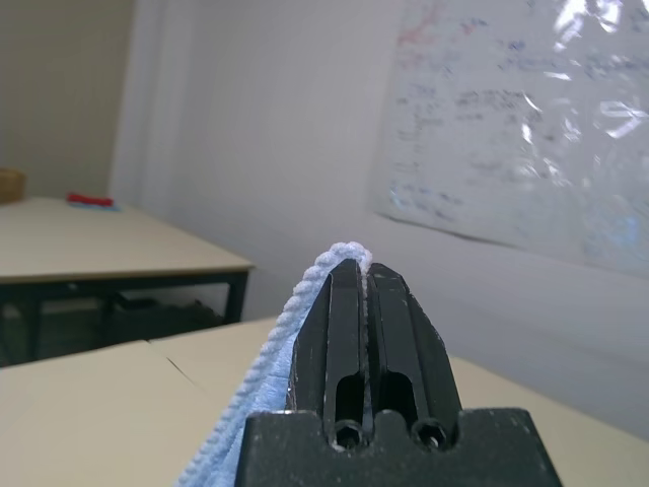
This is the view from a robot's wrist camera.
1. Tell me the distance between the camera and the surface at (389, 260). Measure in feet.
Approx. 5.0 feet.
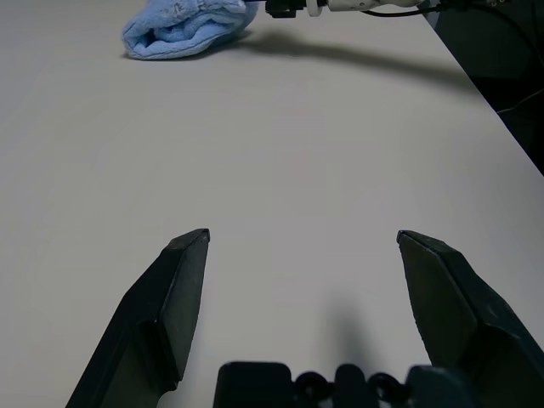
2. Tell me the distance between the camera and the towel at (183, 31). Measure in feet.
Approx. 1.3 feet.
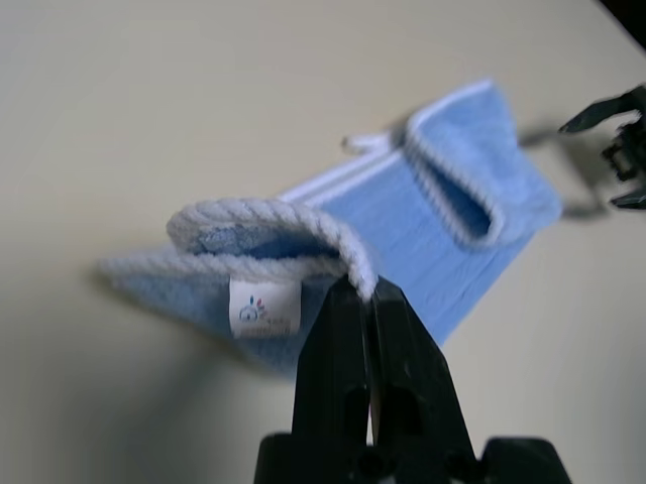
3. Tell me the distance between the camera and the surface at (464, 291). Measure in feet.
Approx. 0.8 feet.
